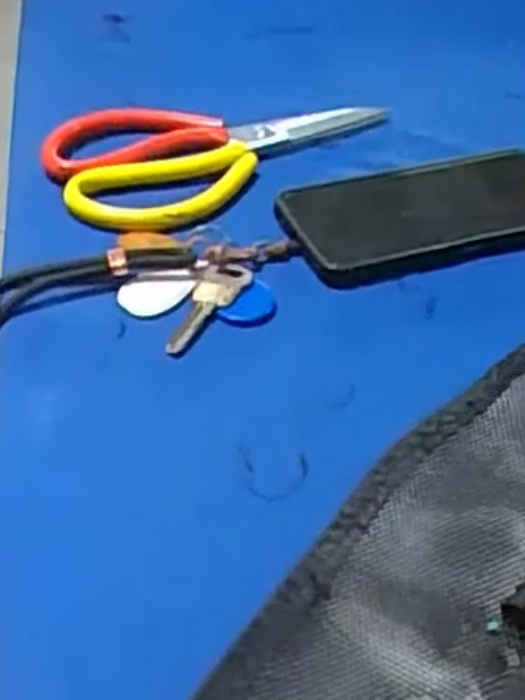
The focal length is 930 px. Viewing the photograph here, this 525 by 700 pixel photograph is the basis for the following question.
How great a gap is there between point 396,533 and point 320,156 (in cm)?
29.2

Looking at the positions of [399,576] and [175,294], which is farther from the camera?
[175,294]

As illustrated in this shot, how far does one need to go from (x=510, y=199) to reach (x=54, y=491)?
0.296 metres

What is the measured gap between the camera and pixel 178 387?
455 mm

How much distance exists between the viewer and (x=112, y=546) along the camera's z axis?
19.63 inches

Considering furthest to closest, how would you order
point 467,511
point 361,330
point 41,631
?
point 41,631, point 361,330, point 467,511

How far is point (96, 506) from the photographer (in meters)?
0.493

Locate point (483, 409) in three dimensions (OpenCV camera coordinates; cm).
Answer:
(9.4, 2.5, 39.0)

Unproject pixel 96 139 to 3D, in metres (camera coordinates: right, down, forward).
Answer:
(-0.094, -0.119, 0.550)

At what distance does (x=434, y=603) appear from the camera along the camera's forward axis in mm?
324

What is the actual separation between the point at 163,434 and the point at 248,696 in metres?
0.192

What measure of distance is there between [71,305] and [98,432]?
67 mm

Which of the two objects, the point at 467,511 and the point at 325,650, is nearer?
the point at 325,650

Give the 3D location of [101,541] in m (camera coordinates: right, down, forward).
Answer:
(-0.087, 0.103, 0.498)

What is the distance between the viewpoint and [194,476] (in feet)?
1.565

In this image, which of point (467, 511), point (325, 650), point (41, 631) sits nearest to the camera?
point (325, 650)

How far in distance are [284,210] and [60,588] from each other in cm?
23.9

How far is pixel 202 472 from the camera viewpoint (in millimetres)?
476

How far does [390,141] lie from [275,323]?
192 millimetres

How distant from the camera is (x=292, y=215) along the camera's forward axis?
0.496 meters

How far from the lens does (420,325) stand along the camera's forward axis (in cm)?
46.5

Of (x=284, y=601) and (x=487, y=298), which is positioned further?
(x=487, y=298)

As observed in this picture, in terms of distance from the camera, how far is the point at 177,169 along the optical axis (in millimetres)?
541
